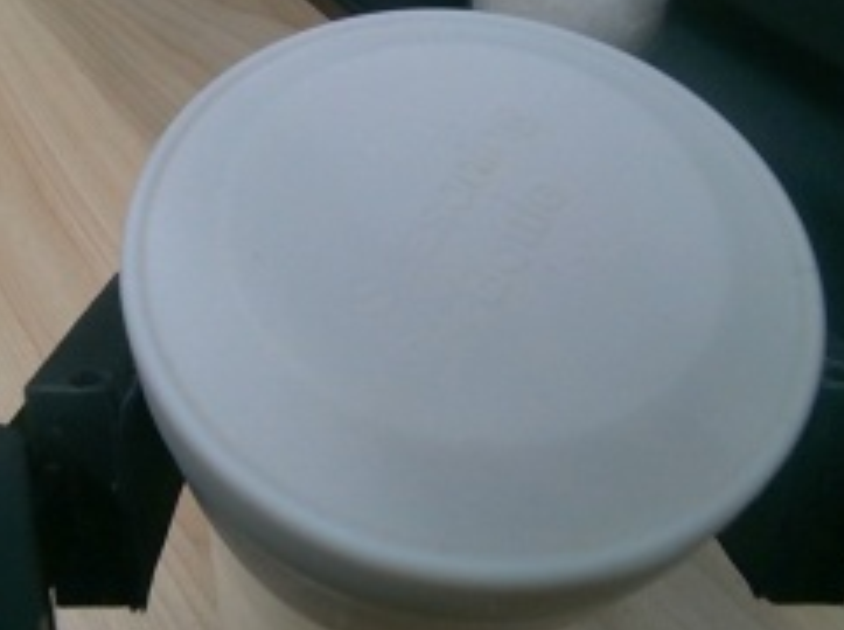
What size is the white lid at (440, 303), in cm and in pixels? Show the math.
True size ~ 6.4 cm
Edges: (128, 314), (817, 290)
Apparent size = sqrt((817 - 128)**2 + (314 - 290)**2) = 689 px
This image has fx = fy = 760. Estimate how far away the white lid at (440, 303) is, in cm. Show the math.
Depth = focal length * true size / apparent size = 760 * 6.4 / 689 = 7.1 cm
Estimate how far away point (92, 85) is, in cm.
26.3
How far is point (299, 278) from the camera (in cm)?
7.0
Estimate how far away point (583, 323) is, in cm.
6.8
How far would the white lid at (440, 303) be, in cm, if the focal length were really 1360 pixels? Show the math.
Depth = focal length * true size / apparent size = 1360 * 6.4 / 689 = 12.6 cm
